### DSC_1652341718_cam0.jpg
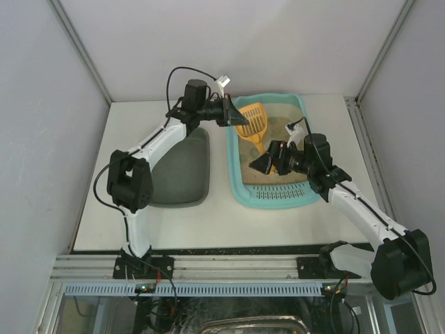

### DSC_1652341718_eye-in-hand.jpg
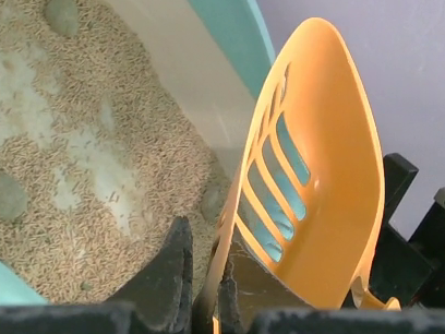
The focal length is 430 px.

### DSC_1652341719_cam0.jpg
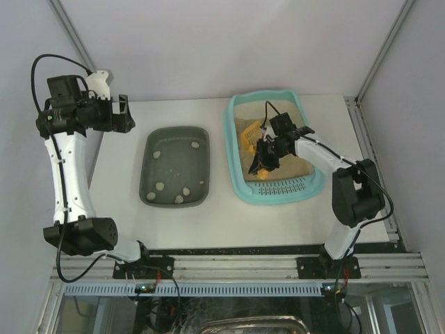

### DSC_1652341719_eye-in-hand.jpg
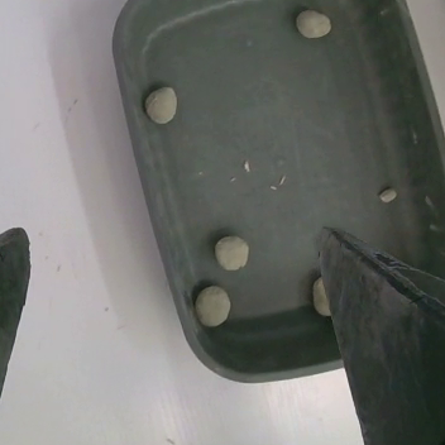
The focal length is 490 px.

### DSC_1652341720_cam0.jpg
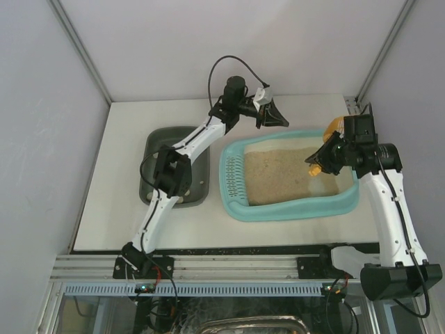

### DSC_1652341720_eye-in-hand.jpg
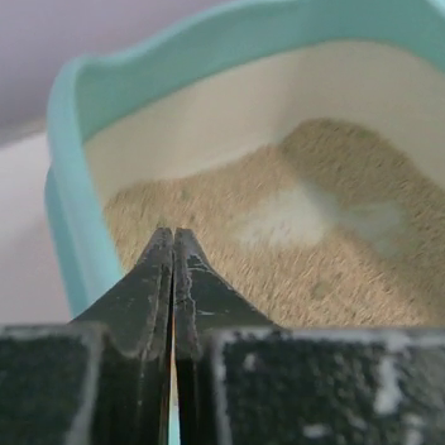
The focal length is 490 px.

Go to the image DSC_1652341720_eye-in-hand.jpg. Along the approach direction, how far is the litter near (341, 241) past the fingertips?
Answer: The along-axis distance from the fingertips to the litter near (341, 241) works out to 13 cm.
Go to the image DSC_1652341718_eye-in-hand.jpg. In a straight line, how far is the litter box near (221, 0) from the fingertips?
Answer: The distance separating the litter box near (221, 0) from the fingertips is 25 cm.
